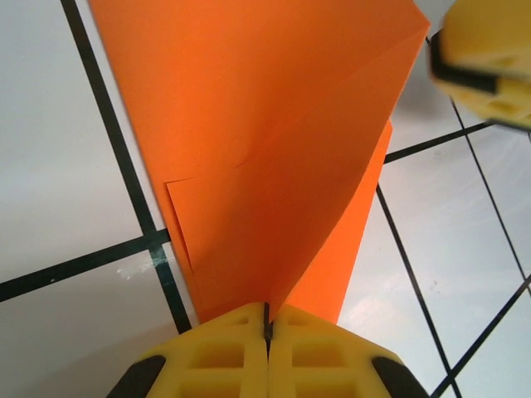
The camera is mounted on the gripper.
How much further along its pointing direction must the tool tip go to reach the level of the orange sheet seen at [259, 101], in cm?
6 centimeters in the pointing direction.
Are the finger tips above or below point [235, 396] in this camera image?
In the camera image, the finger tips are above point [235, 396].
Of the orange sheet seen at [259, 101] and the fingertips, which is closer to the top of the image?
The orange sheet seen at [259, 101] is closer to the top edge than the fingertips.
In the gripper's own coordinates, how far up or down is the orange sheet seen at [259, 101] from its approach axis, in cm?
You'd move 5 centimeters up.
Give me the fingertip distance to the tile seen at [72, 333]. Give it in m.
The tile seen at [72, 333] is 0.05 meters away.
